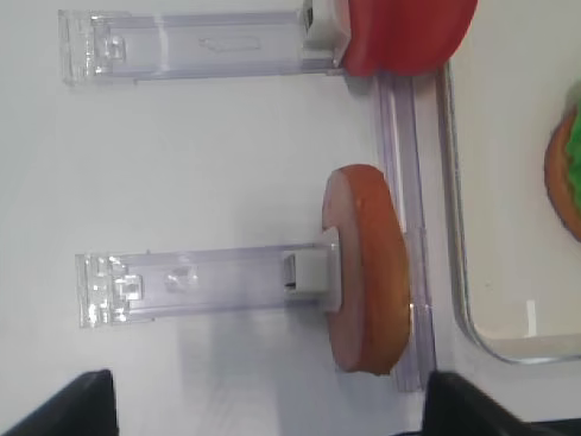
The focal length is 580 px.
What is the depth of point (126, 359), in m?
0.31
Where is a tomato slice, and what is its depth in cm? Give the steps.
Position in the image: (400, 36)
Edges: (352, 38), (462, 38)
Span in pixels = 462 - 352 = 110 px
Physical span: about 4.9 cm
Depth = focal length * physical span / span in pixels = 580 * 4.9 / 110 = 25.8 cm
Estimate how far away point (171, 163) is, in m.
0.31
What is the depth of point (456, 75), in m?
0.33
